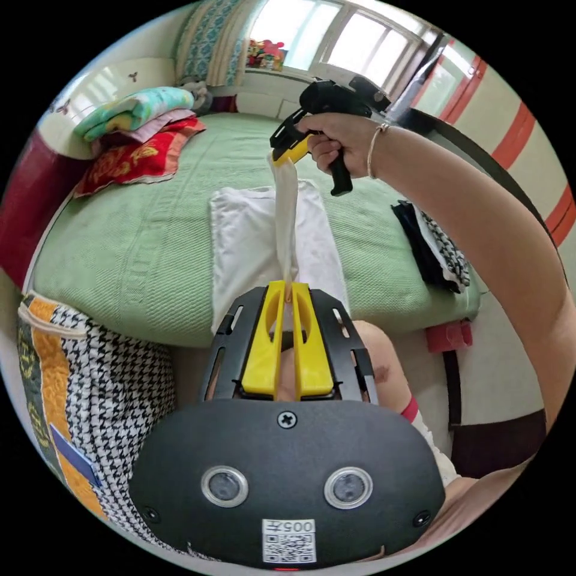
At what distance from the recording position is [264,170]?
0.51 meters

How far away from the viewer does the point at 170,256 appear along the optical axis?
1.031ft

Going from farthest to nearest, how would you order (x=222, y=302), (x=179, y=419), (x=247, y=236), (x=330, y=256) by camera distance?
(x=330, y=256), (x=247, y=236), (x=222, y=302), (x=179, y=419)

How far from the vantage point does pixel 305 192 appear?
504 mm

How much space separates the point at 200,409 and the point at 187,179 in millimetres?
627

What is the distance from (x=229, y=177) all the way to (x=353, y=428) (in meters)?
0.63

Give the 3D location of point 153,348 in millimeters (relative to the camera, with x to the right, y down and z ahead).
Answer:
(-422, 171, 406)

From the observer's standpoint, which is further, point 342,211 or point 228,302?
point 342,211

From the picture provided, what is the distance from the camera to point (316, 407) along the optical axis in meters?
0.05

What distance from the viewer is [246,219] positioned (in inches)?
15.25

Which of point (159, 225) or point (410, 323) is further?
point (410, 323)

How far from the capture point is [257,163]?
52.6cm

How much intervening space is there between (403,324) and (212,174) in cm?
80.9

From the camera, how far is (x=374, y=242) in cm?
51.6

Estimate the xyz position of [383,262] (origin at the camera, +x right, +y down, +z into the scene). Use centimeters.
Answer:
(29.6, -9.6, 48.6)

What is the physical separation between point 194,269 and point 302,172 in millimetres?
553

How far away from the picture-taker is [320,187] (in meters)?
0.55

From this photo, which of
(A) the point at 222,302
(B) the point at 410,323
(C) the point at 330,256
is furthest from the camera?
(B) the point at 410,323

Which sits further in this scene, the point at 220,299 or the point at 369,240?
the point at 369,240

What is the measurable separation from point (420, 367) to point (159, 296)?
1568mm

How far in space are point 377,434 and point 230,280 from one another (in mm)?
338

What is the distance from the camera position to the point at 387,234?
561 mm

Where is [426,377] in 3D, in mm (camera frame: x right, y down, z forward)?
(1082, 666, 980)
